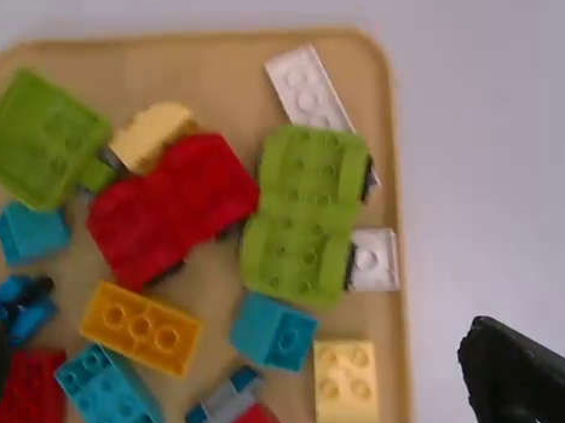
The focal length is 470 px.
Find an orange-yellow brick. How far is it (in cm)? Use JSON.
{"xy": [142, 329], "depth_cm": 26.3}
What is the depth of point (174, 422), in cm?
27.3
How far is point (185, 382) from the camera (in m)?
0.276
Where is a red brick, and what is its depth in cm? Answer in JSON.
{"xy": [29, 399], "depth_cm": 26.4}
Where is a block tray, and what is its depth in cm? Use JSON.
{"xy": [398, 276], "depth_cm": 26.6}
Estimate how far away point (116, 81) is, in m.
0.315
